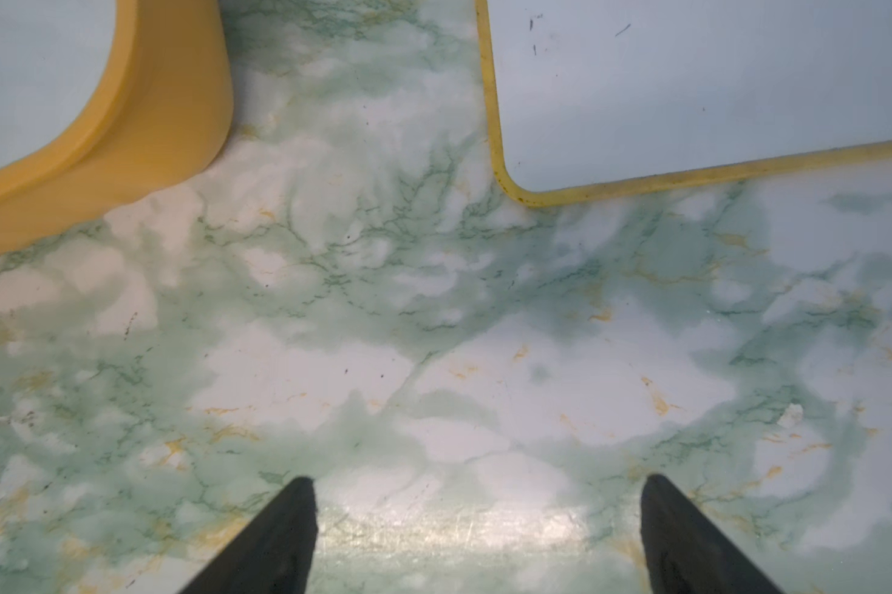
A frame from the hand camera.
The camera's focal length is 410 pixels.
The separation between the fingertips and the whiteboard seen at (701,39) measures 0.196 m.
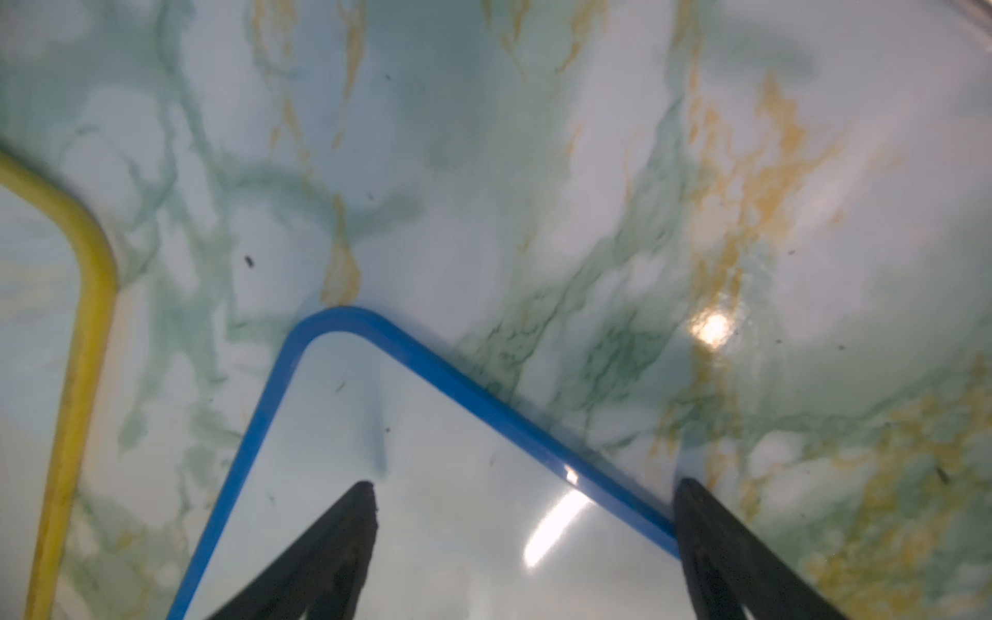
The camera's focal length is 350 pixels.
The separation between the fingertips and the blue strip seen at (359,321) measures 0.062 m.
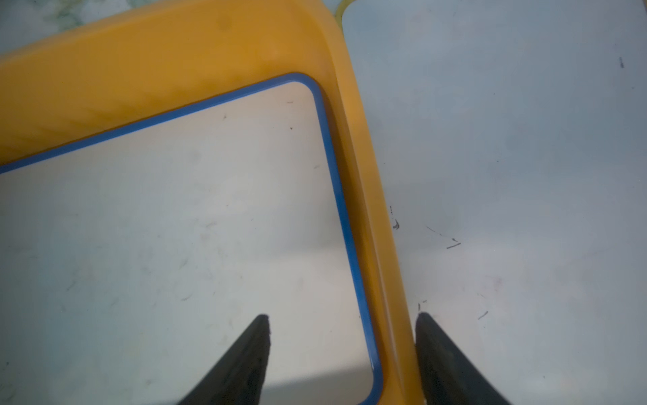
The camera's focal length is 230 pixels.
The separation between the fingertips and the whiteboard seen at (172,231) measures 0.146 m.
